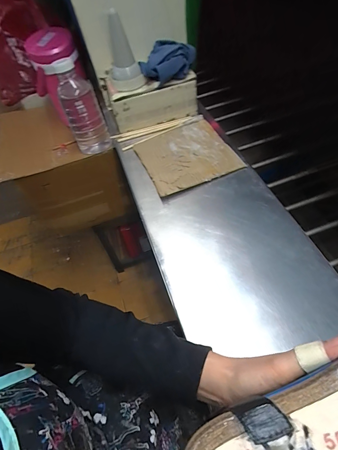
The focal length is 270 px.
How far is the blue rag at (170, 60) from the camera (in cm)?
58.8
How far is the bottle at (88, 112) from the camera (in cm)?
69.4
